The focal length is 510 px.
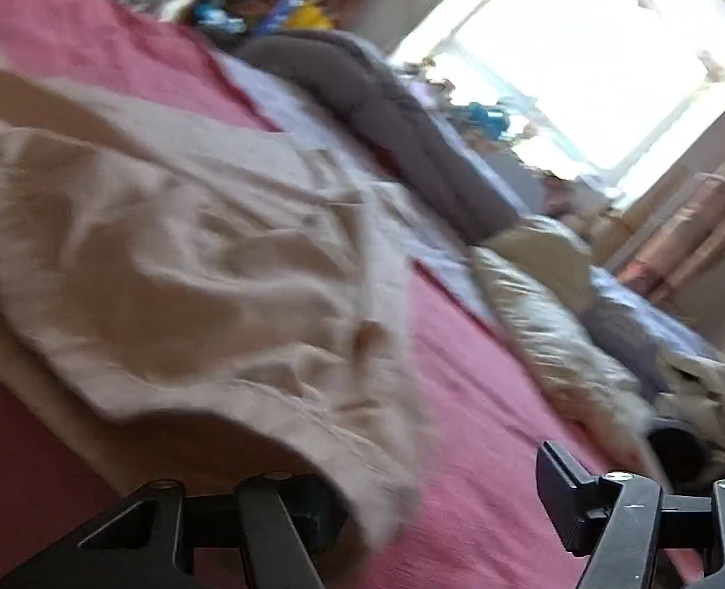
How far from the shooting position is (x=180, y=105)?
1.357 ft

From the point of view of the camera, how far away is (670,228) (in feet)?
7.159

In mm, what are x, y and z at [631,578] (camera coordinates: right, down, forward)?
(34, 37, 54)

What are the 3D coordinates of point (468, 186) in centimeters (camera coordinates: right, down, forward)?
(23.5, -24.7, 116.1)

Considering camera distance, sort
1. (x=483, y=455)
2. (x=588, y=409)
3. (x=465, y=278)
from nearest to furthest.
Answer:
(x=483, y=455) → (x=588, y=409) → (x=465, y=278)

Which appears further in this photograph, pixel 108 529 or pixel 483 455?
pixel 483 455

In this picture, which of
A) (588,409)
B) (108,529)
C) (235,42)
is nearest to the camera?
(108,529)

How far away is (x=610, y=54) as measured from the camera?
271.3cm

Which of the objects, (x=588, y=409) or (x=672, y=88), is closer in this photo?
(x=588, y=409)

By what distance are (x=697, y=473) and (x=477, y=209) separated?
0.744 m

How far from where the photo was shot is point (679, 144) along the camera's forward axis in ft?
7.681

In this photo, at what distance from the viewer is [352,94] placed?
1.137 meters

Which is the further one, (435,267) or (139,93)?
(435,267)

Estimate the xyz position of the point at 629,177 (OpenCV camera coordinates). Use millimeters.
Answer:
(1508, -705, 2686)

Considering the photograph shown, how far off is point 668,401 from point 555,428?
517mm

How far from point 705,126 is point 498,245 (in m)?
1.994

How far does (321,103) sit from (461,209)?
40.8cm

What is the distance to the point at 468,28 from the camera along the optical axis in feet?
9.646

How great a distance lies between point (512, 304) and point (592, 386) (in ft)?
0.638

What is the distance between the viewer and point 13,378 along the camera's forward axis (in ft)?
0.399

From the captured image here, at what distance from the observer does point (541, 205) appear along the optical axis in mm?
1941

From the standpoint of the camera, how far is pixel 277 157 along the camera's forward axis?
514mm

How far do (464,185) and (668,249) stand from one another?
1.584m
